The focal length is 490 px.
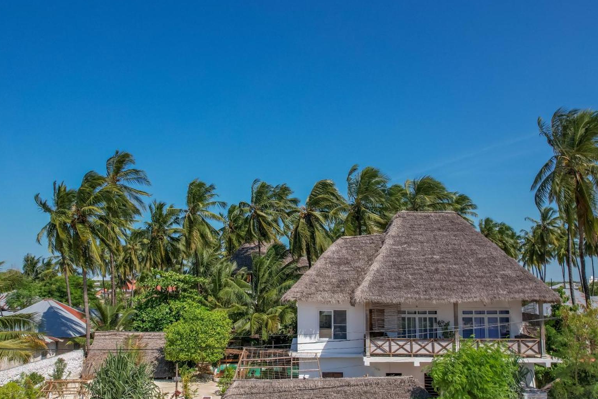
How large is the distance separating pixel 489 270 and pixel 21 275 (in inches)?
677

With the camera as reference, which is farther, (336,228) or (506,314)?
(336,228)

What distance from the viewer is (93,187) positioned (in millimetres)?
25327

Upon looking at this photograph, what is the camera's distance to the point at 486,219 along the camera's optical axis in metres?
59.7

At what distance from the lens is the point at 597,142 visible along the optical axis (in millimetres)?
22432

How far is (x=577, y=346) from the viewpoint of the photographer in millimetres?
15121

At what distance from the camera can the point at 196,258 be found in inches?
1309

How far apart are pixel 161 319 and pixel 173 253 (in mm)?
12680

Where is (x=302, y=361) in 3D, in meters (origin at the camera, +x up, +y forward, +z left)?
(-6.94, 20.67, -0.13)

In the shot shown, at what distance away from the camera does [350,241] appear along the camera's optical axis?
23506mm

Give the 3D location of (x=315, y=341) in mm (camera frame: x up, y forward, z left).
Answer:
(-6073, 20725, -694)

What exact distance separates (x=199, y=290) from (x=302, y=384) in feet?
50.1

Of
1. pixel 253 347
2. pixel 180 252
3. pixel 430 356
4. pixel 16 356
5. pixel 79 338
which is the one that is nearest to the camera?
pixel 16 356

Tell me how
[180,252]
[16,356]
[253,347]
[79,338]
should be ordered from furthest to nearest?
[180,252], [79,338], [253,347], [16,356]

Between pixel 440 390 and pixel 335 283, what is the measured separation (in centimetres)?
717

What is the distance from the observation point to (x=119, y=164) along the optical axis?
100ft

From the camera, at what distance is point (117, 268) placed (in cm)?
4711

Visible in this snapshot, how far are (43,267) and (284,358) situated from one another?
222 feet

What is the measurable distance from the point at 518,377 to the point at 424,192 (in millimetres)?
20301

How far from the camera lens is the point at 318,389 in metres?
15.6

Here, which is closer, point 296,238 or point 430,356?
point 430,356

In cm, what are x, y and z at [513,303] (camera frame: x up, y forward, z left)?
(-421, 2013, -862)

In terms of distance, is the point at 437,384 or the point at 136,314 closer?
the point at 437,384
